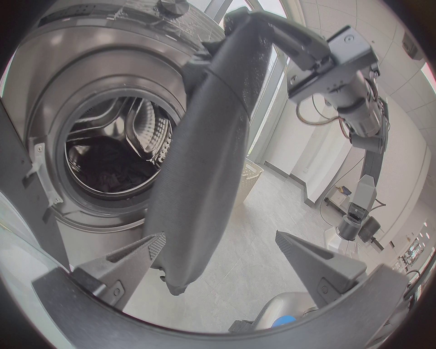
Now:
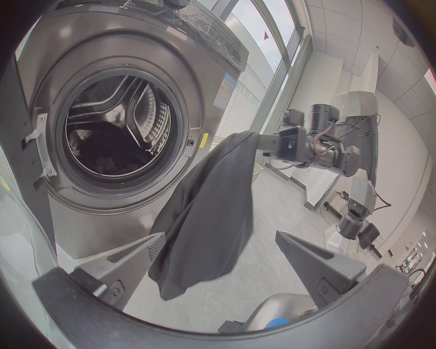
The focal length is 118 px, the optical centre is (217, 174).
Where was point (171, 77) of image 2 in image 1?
[171, 93]
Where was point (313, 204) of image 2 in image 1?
[313, 201]
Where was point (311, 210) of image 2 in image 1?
[311, 206]
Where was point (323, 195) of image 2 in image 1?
[323, 191]
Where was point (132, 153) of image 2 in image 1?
[134, 164]
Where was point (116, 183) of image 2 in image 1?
[122, 200]
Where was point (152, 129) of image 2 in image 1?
[152, 138]
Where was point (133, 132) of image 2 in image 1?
[133, 143]
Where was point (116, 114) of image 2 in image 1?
[115, 127]
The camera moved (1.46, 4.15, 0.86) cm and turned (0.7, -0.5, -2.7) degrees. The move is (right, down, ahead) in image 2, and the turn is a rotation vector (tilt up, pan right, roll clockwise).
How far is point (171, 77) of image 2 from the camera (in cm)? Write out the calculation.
Match in image 1: (171, 93)
Lens distortion: too large to triangulate
Estimated depth ≈ 21.1 cm
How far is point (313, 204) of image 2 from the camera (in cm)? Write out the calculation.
Match in image 1: (313, 201)
Lens distortion: too large to triangulate
Estimated depth ≈ 139.1 cm
